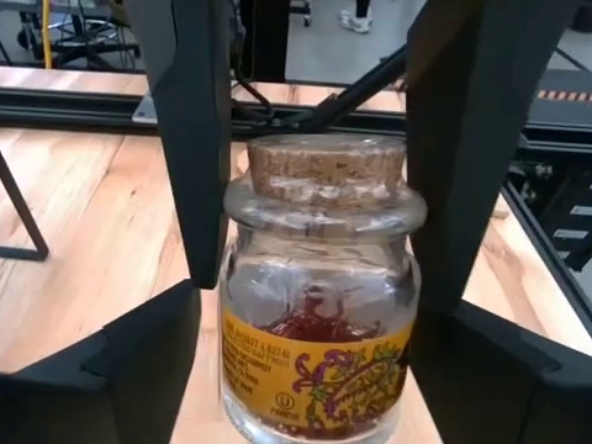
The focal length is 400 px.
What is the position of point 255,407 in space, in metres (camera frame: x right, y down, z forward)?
(-0.008, 0.036, 0.077)

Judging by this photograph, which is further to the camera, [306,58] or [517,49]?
[306,58]

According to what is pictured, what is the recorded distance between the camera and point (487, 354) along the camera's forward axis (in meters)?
0.070

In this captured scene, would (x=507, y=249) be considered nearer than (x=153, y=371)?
No

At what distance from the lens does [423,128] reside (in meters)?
0.084

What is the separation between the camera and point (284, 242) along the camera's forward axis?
68 mm

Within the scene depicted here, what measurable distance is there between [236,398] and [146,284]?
27.6 cm

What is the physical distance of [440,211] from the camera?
7.1 cm

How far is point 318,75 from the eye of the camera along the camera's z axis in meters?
2.496

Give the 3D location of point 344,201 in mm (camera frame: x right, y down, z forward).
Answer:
(8, -3, 67)

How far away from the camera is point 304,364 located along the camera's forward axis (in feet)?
0.230

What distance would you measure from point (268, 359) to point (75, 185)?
41.8cm

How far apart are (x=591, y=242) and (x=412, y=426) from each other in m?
0.635

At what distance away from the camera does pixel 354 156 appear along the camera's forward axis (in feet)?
0.217

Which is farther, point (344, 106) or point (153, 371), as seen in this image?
point (344, 106)

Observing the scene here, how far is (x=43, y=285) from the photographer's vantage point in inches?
12.44

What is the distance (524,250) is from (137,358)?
46.1cm

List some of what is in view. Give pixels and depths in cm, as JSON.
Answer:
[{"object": "cork-topped jar", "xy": [317, 321], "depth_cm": 6.8}]
